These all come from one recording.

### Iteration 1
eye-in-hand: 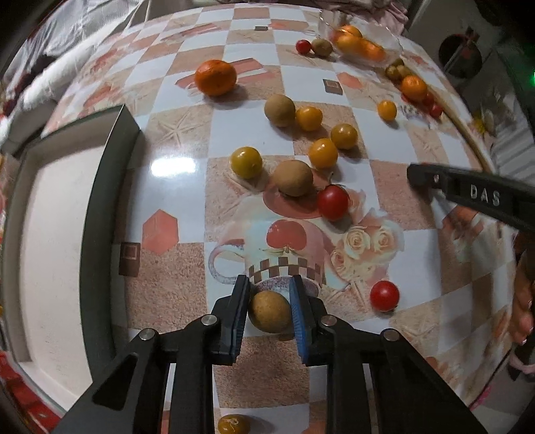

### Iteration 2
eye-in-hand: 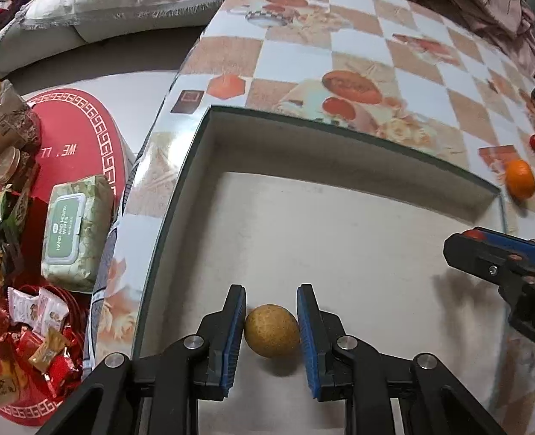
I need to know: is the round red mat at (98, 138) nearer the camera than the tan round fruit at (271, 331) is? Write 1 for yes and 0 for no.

0


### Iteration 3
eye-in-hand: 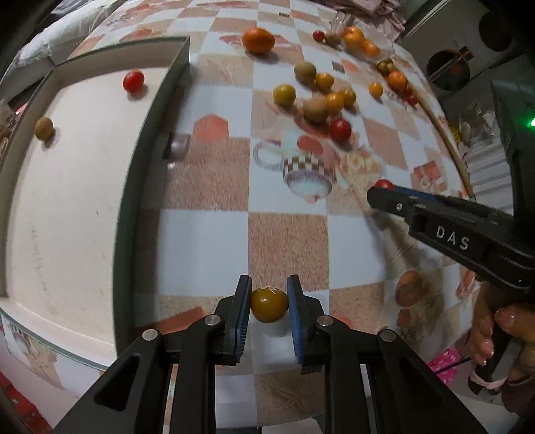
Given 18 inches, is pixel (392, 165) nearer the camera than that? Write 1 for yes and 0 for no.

1

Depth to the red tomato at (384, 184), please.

That's 6.2 inches.

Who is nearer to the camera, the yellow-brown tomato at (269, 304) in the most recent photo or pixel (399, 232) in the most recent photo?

The yellow-brown tomato at (269, 304) in the most recent photo is nearer the lens.

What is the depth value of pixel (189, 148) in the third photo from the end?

Around 5.7 inches.

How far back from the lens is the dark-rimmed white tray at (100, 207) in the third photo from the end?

It's 4.3 inches away.

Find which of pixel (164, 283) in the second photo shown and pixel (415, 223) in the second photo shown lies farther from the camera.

Looks like pixel (415, 223) in the second photo shown.

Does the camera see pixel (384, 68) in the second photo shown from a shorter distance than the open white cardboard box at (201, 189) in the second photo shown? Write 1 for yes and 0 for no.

0

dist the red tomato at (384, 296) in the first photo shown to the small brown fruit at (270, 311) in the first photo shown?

Looks like 2.9 inches.

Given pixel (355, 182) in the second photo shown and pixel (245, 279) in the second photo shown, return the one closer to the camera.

Pixel (245, 279) in the second photo shown, I think.

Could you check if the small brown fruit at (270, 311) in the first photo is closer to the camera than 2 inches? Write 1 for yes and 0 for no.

0

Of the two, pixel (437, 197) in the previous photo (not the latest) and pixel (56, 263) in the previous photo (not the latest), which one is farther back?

The farther one is pixel (56, 263) in the previous photo (not the latest).

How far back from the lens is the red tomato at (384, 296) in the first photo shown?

Maybe 4.5 inches.

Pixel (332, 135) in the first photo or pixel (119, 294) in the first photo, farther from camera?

Pixel (332, 135) in the first photo sits farther back.

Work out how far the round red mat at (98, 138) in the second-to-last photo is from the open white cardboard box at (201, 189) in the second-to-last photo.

They're about 14.9 inches apart.

